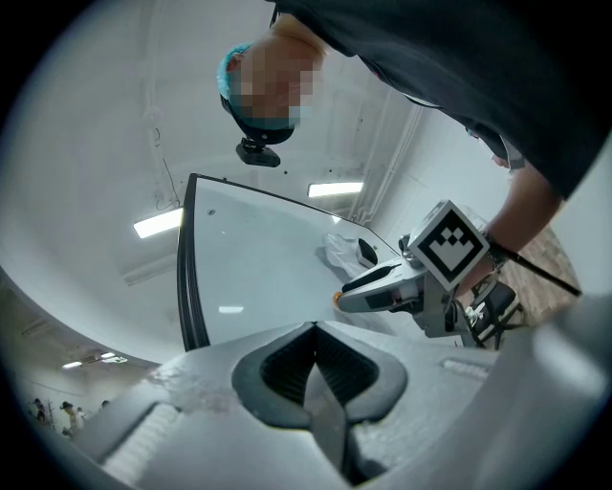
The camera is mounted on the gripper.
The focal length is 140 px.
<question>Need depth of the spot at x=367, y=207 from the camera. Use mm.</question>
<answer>around 3553 mm</answer>
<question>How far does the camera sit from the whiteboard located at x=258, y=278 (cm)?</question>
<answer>around 18.2 cm</answer>
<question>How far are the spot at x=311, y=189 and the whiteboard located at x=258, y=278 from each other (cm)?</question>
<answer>around 204.7 cm</answer>
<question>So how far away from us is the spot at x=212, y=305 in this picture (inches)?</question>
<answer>around 4.7 in</answer>
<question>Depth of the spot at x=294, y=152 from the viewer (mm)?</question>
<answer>around 2318 mm</answer>
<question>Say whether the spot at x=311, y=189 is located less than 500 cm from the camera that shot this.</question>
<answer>yes</answer>
